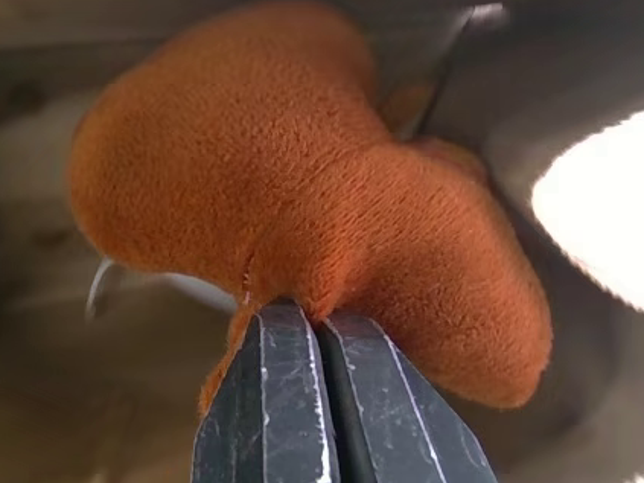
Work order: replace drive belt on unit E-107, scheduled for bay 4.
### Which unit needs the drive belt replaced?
The drive belt is to be replaced on unit E-107.

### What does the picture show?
A gripper's dark, scuffed fingers are pinching a fuzzy orange-brown plush item, with a blurry background and a bright white area at the right.

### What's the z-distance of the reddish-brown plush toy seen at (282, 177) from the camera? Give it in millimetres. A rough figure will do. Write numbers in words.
Ninety-eight millimetres.

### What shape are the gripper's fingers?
Tapered, with angled faces

